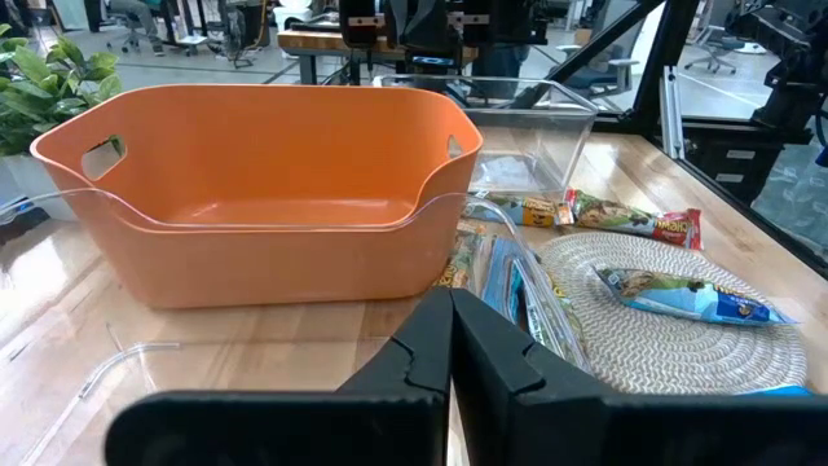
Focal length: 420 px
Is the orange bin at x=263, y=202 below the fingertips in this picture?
No.
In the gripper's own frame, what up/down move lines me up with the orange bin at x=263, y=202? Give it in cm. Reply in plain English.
Move the gripper 6.0 cm down.
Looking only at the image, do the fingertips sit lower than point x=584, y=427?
No.
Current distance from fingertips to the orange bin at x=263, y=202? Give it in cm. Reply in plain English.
Around 37.6 cm, I'd say.
